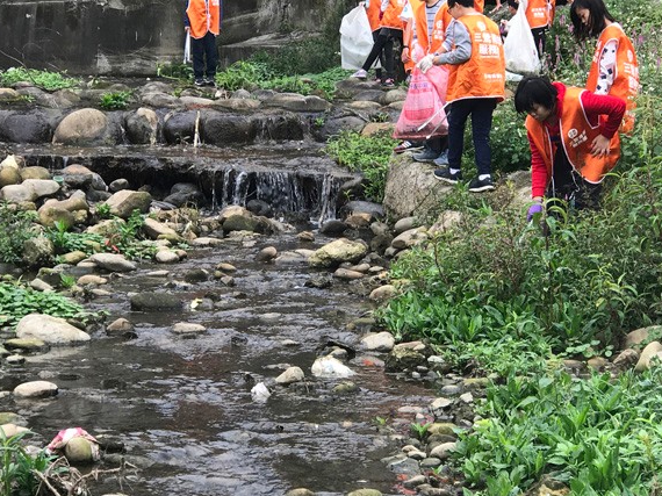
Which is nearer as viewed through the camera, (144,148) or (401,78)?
(144,148)

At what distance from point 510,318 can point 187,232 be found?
4920 mm

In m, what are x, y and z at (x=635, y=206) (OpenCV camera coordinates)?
(1.68, -0.23, 6.64)

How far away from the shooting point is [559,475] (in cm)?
461

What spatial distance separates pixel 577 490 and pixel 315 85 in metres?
12.7

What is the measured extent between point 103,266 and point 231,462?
182 inches

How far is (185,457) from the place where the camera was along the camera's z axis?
5404 mm

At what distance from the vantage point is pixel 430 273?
7646 millimetres

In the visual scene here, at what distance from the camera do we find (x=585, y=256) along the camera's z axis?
672 cm

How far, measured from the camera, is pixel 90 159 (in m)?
13.1

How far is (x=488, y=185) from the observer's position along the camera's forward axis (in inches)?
364

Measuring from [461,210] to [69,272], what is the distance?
10.3 feet

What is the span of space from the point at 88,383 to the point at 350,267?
11.1 ft

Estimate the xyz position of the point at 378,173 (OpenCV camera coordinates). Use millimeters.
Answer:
(465, -736, 11936)

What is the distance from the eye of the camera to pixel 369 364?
269 inches

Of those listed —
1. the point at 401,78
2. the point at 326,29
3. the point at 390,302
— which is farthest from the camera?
the point at 326,29

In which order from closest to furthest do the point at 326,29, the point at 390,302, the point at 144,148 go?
the point at 390,302 < the point at 144,148 < the point at 326,29

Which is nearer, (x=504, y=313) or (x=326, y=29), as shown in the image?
(x=504, y=313)

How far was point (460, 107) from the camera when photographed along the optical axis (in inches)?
362

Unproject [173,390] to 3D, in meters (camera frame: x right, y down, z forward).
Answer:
(-0.83, 0.76, 6.41)

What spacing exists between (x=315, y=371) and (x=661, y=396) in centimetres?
216

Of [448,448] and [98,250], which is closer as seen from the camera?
[448,448]

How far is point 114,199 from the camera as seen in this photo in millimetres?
11495
